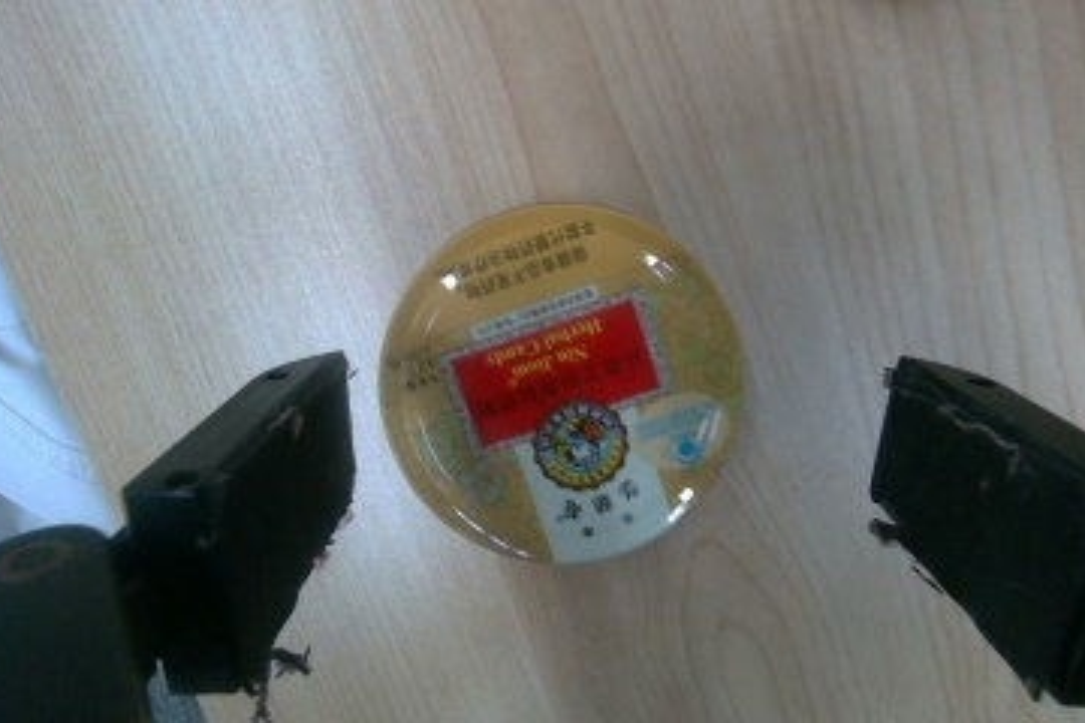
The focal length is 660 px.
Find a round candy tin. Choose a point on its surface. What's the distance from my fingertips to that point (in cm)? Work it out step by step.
Where the fingertips would meet: pixel (599, 399), depth ≈ 11.2 cm
Round candy tin: pixel (565, 356), depth ≈ 12.6 cm
Ahead = object depth - fingertip depth = 12.6 - 11.2 = 1.4 cm
Right of the fingertips ≈ -0.5 cm
Down from the fingertips ≈ -0.7 cm
Distance = √(ahead² + right² + down²) = √(1.4² + (-0.5)² + (-0.7)²) = 1.6 cm
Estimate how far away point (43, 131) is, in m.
0.140
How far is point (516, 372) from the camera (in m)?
0.126
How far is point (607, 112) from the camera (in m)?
0.142
